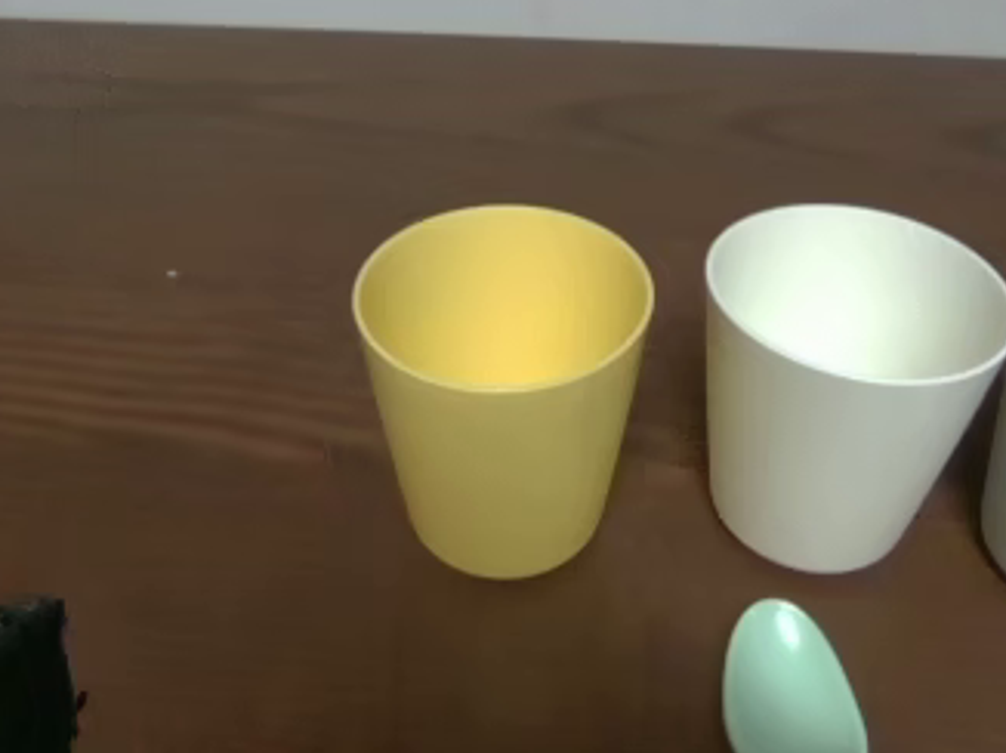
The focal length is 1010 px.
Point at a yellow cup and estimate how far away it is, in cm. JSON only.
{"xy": [504, 288], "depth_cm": 29.3}
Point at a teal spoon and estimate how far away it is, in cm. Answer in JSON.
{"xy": [791, 714], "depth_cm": 23.9}
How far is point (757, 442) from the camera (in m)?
0.256
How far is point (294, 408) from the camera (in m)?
0.338
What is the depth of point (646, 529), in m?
0.297
